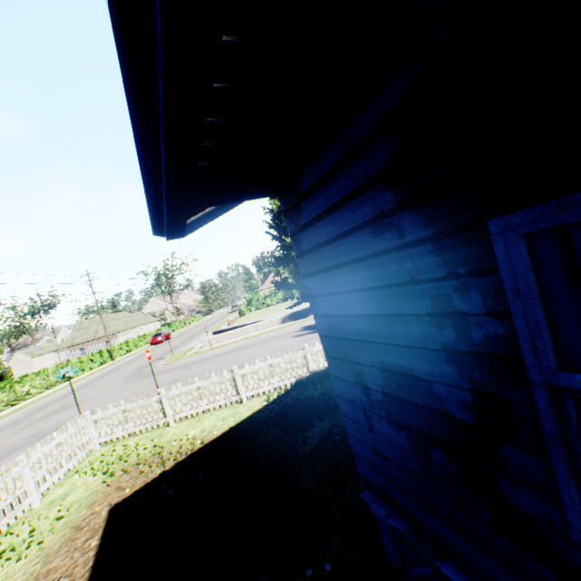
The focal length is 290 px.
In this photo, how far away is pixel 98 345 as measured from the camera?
189 feet

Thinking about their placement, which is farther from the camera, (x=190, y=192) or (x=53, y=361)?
(x=53, y=361)

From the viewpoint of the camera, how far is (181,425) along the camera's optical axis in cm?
945

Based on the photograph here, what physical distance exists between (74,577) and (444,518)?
19.0 ft

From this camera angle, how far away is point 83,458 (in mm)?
8930

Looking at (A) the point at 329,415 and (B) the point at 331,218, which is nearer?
(B) the point at 331,218

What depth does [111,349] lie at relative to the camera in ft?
121

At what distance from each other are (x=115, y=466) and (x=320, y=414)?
5780 mm

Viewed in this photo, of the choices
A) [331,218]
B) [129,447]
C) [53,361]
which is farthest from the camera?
[53,361]

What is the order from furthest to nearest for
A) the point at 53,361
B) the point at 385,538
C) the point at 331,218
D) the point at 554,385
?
the point at 53,361
the point at 385,538
the point at 331,218
the point at 554,385

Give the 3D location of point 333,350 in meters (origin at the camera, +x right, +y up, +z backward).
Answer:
(0.46, -0.64, -3.08)

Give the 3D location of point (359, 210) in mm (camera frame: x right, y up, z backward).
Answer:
(502, 588, -2127)

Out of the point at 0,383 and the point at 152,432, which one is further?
the point at 0,383

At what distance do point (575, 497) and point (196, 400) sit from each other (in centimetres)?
989

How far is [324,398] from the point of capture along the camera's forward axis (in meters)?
8.33

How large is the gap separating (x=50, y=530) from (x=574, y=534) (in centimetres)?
854

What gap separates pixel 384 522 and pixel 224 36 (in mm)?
3898

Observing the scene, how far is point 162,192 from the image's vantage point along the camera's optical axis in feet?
6.92

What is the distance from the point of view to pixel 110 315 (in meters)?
64.9

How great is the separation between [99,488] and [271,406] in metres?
4.61

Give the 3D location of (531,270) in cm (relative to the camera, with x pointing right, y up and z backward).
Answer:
(107, 9, -129)

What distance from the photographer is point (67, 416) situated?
15.1 meters

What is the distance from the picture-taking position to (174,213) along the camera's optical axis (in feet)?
7.97
